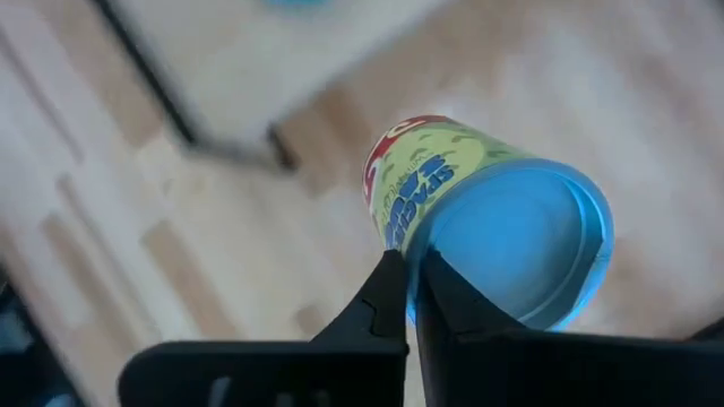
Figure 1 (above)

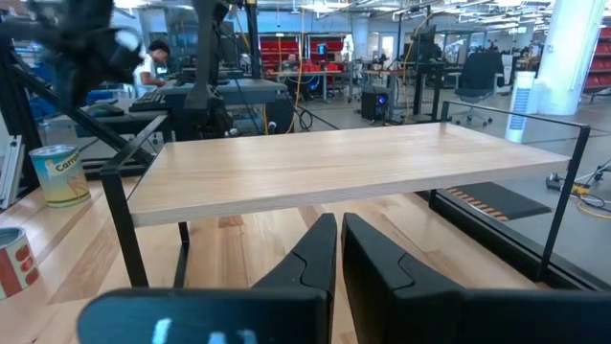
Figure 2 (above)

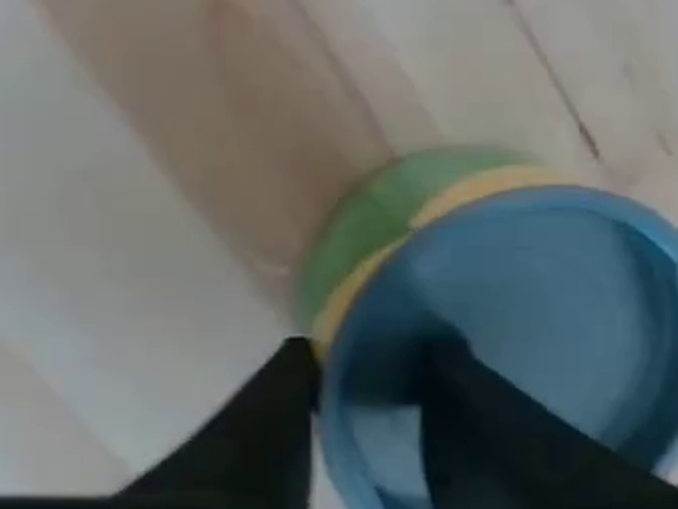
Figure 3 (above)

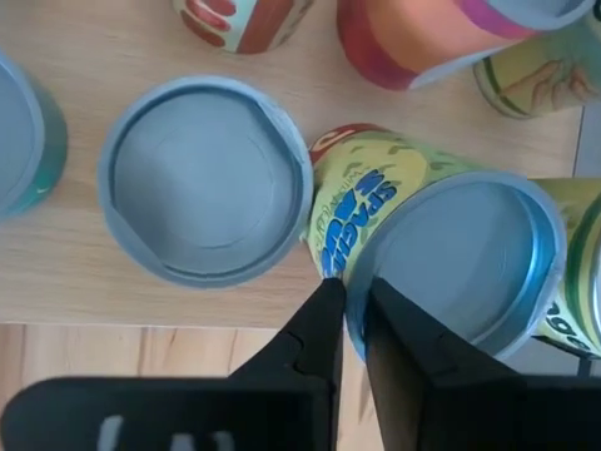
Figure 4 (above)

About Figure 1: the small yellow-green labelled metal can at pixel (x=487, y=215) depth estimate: 115 millimeters.
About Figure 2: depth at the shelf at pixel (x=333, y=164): 314 millimeters.
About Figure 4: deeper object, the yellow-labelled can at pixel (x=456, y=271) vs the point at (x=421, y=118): The point at (x=421, y=118).
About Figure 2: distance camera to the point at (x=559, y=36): 3734 millimeters.
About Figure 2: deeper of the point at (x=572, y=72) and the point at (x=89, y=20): The point at (x=572, y=72).
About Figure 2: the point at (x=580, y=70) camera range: 3737 millimeters.
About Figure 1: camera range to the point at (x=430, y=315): 73 millimeters.
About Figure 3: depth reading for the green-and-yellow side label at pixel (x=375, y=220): 113 millimeters.
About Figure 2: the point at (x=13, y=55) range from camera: 609 millimeters.
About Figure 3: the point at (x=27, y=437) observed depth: 123 millimeters.
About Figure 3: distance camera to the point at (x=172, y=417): 127 millimeters.
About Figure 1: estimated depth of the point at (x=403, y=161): 127 millimeters.
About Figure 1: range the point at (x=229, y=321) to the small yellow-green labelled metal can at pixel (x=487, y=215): 321 millimeters.
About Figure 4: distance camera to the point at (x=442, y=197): 112 millimeters.
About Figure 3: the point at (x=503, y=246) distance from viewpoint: 110 millimeters.
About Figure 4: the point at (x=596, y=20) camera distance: 154 millimeters.
